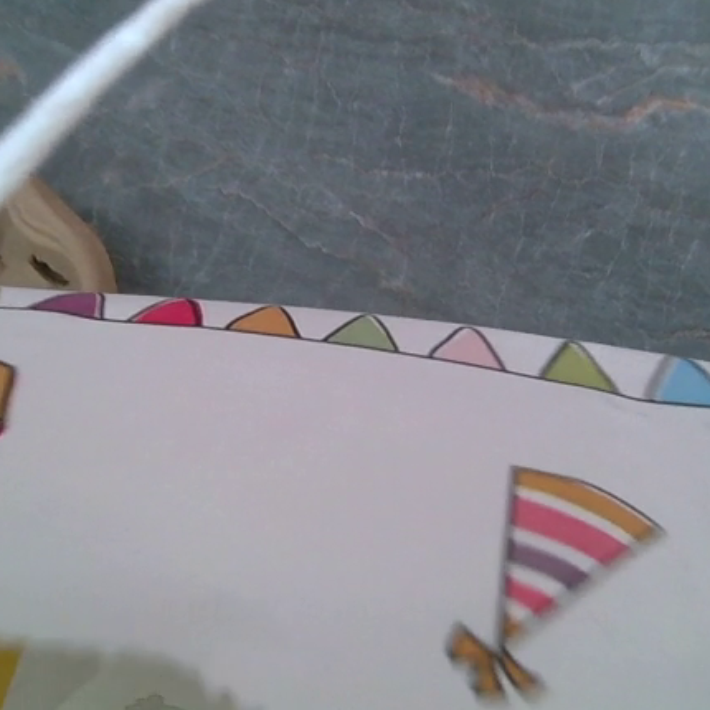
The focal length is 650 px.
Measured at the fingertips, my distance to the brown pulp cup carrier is 22.6 centimeters.
